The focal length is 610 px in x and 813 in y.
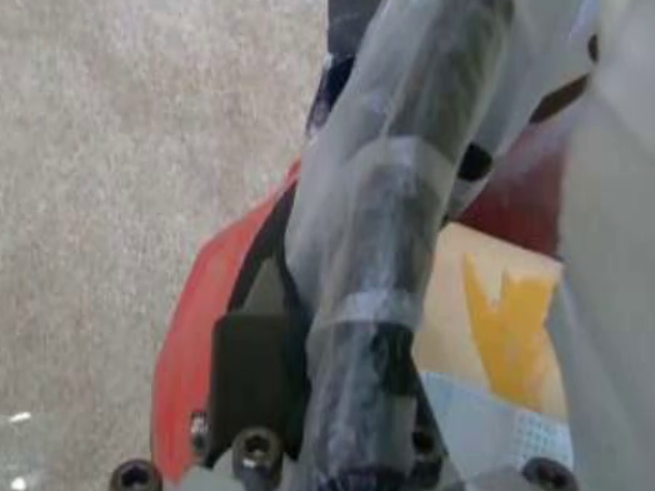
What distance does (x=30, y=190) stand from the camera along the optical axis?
17.48 inches

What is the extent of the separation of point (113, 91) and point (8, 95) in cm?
9.0

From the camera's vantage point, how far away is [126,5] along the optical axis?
569mm

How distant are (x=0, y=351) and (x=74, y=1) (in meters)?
0.264

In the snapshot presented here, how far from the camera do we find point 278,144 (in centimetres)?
61.4

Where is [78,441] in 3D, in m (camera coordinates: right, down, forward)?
(-0.171, 0.101, 0.396)

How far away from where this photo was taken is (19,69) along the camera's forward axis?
0.477m

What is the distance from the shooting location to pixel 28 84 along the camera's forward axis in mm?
477

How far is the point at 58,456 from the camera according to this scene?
1.262 ft

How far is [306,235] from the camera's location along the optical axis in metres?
0.132

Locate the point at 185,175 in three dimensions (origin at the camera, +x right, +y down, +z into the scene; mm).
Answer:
(-126, -46, 532)

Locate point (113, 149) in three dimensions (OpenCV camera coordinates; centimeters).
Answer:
(-18.1, -6.1, 49.9)

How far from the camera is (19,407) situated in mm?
382

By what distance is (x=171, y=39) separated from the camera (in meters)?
0.586

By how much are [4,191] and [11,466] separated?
15.8cm

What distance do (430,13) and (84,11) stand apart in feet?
1.631
